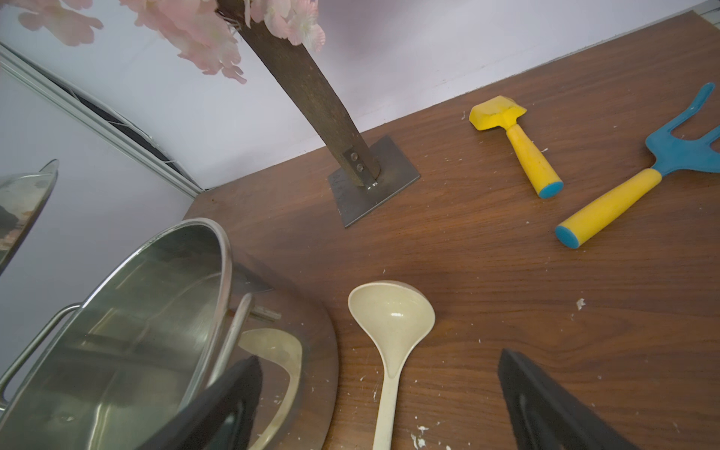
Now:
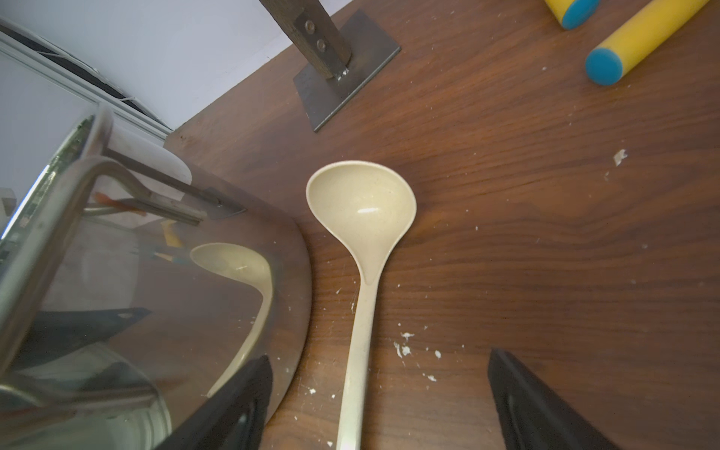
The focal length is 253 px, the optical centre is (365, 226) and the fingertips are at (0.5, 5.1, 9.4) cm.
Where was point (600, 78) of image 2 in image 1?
[565, 243]
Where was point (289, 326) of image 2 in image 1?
[313, 407]
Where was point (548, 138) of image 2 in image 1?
[531, 277]
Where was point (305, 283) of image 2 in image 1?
[332, 367]
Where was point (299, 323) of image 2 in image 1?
[325, 406]
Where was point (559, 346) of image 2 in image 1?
out of view
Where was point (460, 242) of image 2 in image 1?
[466, 351]
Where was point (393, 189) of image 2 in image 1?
[416, 301]
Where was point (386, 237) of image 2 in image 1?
[407, 338]
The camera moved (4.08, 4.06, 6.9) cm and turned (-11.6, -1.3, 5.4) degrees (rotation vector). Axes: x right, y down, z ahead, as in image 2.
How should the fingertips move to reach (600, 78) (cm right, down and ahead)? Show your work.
Match in image 1: (565, 243)
Lens distortion: small, but non-square pixels can throw off triangulation
Depth by eye: about 16.8 cm
Right of the camera: about 15.7 cm
Down from the camera: about -9.2 cm
From the fingertips = (right, down, depth) - fingertips = (15.7, -9.2, 16.8) - (0.5, 5.1, 9.4) = (15.2, -14.3, 7.4) cm
Between the fingers? no
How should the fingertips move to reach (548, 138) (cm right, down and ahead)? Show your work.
Match in image 1: (531, 277)
Lens distortion: small, but non-square pixels can throw off triangulation
Depth by eye: about 18.3 cm
Right of the camera: about 13.2 cm
Down from the camera: about -5.9 cm
From the fingertips = (right, down, depth) - fingertips = (13.2, -5.9, 18.3) - (0.5, 5.1, 9.4) = (12.7, -11.0, 8.9) cm
Between the fingers? no
